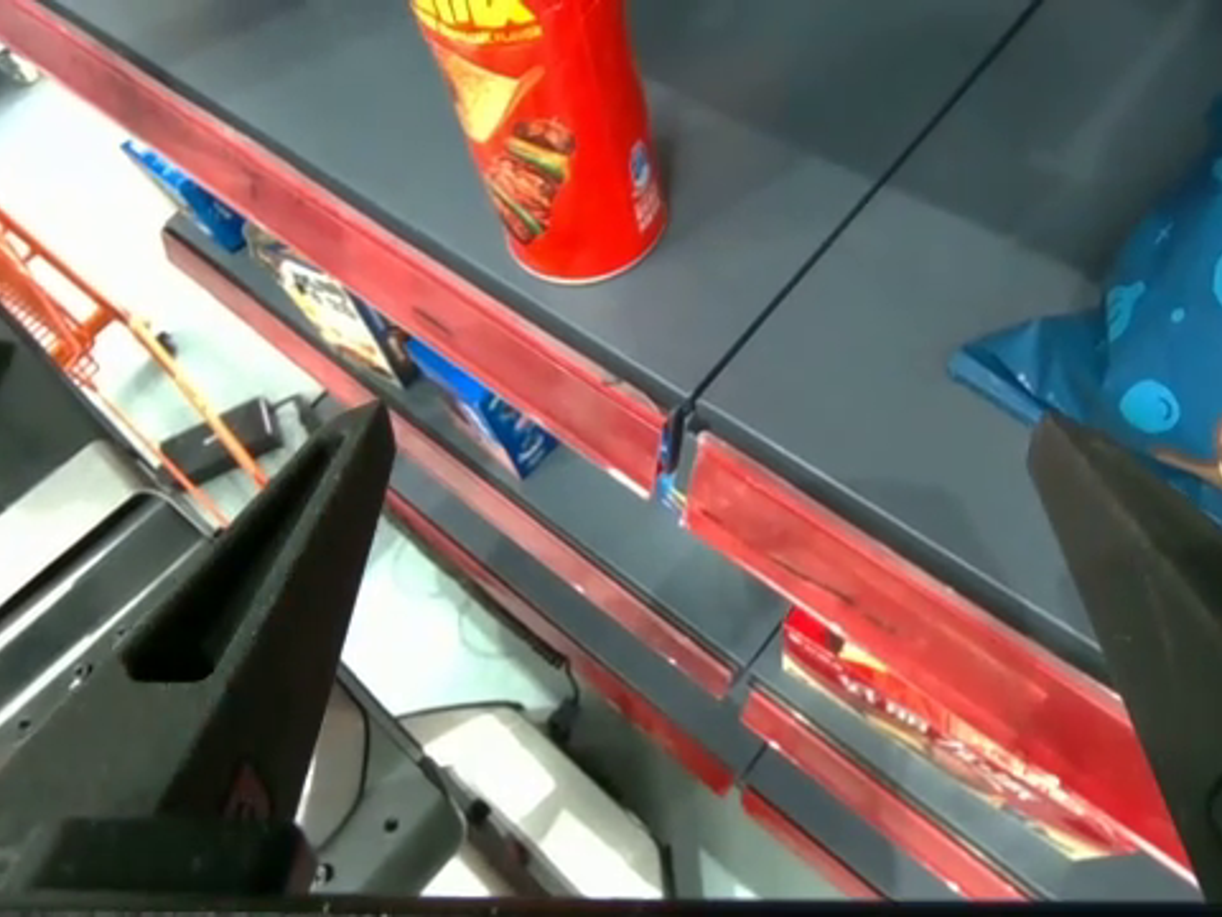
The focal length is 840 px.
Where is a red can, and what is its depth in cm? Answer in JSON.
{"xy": [535, 54], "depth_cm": 24.9}
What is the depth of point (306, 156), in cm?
39.4
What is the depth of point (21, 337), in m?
0.477
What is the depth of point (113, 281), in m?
1.659
